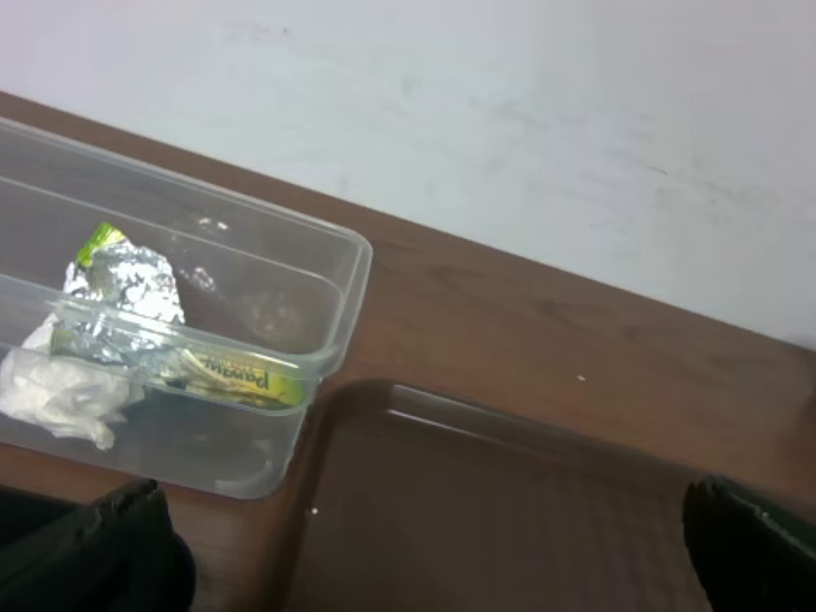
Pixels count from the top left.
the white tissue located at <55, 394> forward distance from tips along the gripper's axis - 0.14 m
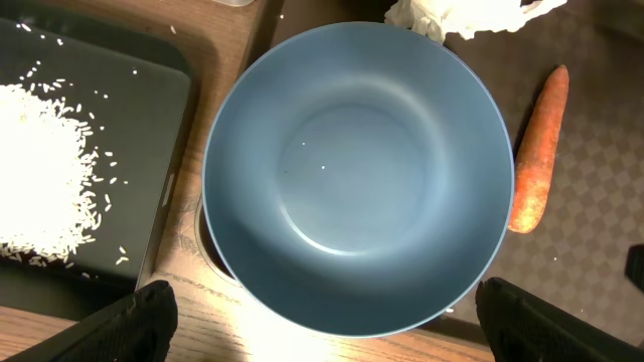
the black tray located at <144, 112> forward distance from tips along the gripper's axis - 0.16 m
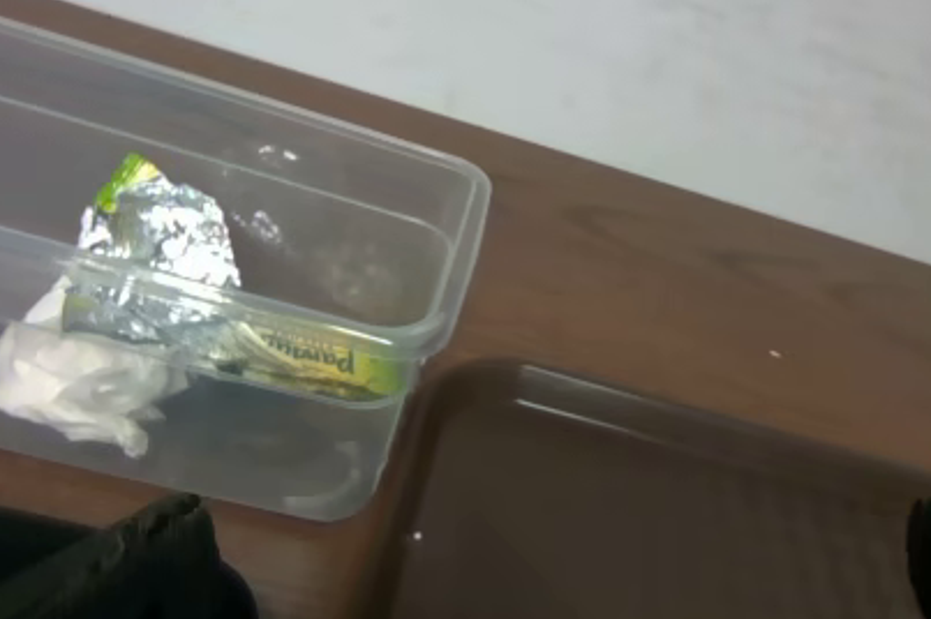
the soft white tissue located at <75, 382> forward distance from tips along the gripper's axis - 0.14 m
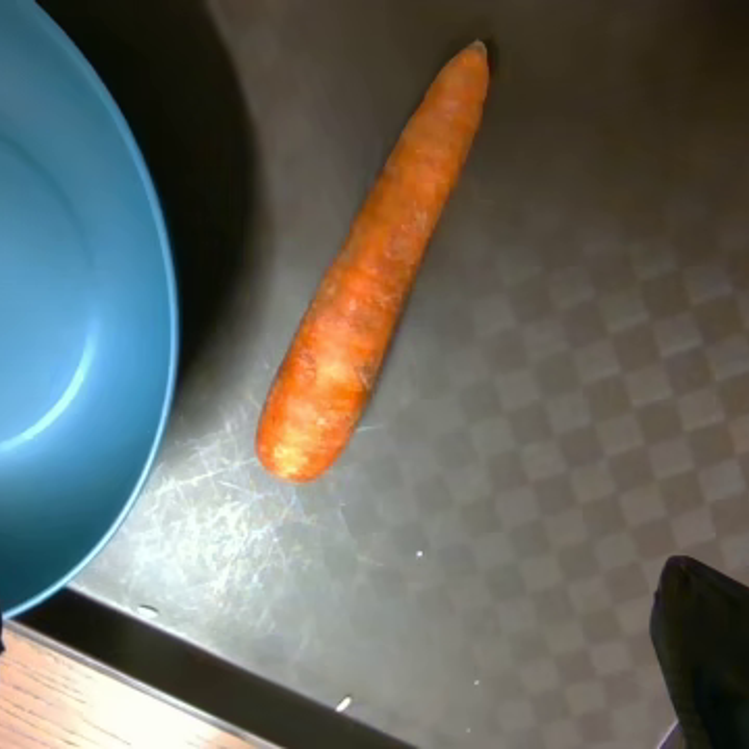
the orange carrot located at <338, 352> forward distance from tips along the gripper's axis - 0.11 m
